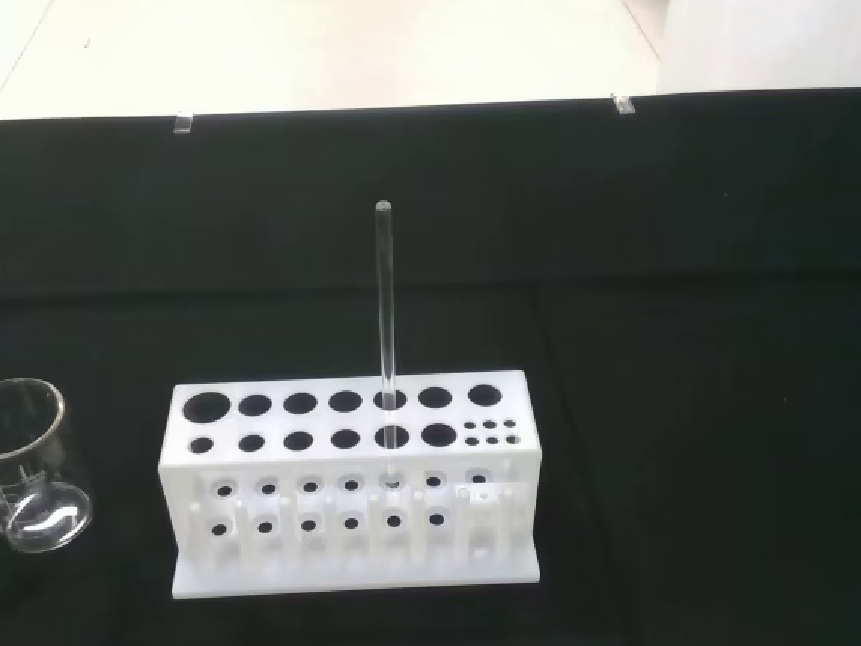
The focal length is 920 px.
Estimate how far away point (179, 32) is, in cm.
268.6
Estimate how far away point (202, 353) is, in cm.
75.0
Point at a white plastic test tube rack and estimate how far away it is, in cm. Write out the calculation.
Pixel: (291, 499)
Edges: (165, 492), (538, 475)
Apparent span = √((538 - 165)² + (492 - 475)²) = 373 px
True span ≈ 22.6 cm
Depth = focal length · true span / apparent span = 920 · 22.6 / 373 = 55.7 cm
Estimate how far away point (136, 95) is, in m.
2.391
